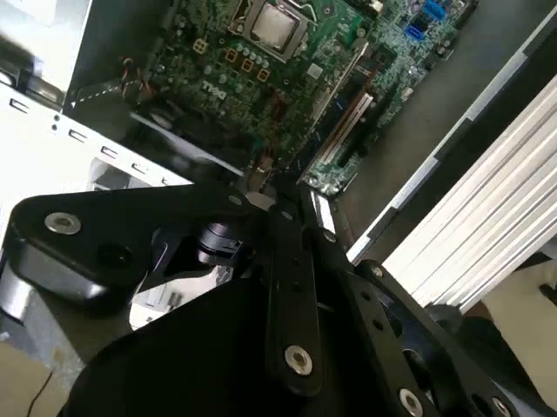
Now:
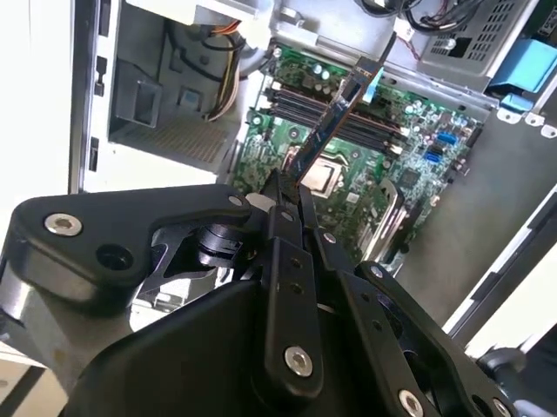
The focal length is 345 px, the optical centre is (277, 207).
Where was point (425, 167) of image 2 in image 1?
[403, 46]
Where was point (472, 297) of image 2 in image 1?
[437, 155]
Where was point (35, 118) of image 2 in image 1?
out of view
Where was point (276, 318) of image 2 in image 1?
on the gripper
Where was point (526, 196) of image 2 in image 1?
[522, 45]
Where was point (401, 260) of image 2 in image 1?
[357, 168]
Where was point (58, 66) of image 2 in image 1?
out of view
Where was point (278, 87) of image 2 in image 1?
out of view
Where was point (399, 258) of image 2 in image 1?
[355, 165]
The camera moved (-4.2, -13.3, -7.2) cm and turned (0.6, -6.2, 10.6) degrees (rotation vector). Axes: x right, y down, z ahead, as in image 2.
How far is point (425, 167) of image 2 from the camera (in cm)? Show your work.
Same point in image 1: (403, 46)
Lens distortion: small
Without the rotation = (403, 46) rotated by (-0.6, 6.2, -10.6) degrees = (413, 19)
Parallax in y = 19 - 167 = -148 px
Pixels from centre = 19 - 207 = -188 px
Depth = (focal length * move down - pixels from centre * move ahead) / parallax = (345 * (-13.3) - (-188) * (-7.2)) / (-148) = (-4588.5 - 1353.6) / (-148) = -5942.1 / (-148) = 40.1 cm
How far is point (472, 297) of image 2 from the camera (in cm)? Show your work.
Same point in image 1: (437, 155)
Lens distortion: small
Without the rotation = (437, 155) rotated by (-0.6, 6.2, -10.6) degrees = (471, 122)
Parallax in y = 122 - 297 = -175 px
Pixels from centre = 122 - 207 = -85 px
Depth = (focal length * move down - pixels from centre * move ahead) / parallax = (345 * (-13.3) - (-85) * (-7.2)) / (-175) = (-4588.5 - 612) / (-175) = -5200.5 / (-175) = 29.7 cm
